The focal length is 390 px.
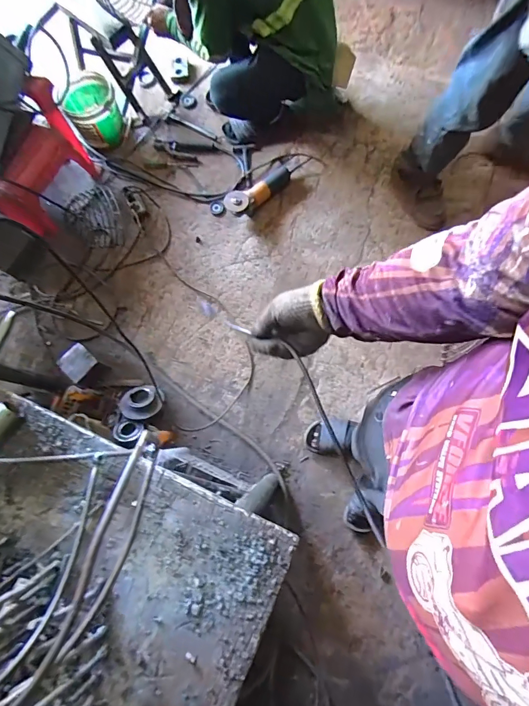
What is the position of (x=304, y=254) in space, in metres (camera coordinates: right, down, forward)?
(0.143, -0.347, 1.384)

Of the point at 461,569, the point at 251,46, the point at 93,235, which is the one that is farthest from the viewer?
the point at 93,235

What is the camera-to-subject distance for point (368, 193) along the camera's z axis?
4.712 feet

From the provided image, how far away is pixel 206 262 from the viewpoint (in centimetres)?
140.7

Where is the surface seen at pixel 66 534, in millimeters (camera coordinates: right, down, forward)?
(-191, 175, 378)

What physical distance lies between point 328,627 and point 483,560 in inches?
43.63

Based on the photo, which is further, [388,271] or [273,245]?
[273,245]

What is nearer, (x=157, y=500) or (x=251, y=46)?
(x=157, y=500)

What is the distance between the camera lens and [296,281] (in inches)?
54.91

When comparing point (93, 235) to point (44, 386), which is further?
point (93, 235)

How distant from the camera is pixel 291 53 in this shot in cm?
113.6

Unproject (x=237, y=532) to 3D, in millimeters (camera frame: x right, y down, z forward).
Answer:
(-25, 166, 362)

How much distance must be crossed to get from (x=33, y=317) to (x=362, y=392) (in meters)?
1.164

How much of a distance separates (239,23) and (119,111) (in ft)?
2.010

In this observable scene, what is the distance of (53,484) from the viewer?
39.3 centimetres

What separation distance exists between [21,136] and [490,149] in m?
1.565

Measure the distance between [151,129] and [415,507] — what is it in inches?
64.44

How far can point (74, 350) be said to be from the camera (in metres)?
1.246

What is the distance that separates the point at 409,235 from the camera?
1385 millimetres

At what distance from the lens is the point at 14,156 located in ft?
4.232

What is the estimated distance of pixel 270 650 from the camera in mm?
1111

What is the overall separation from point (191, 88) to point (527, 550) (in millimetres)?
1824

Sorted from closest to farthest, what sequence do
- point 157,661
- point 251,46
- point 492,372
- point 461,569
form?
point 461,569
point 492,372
point 157,661
point 251,46
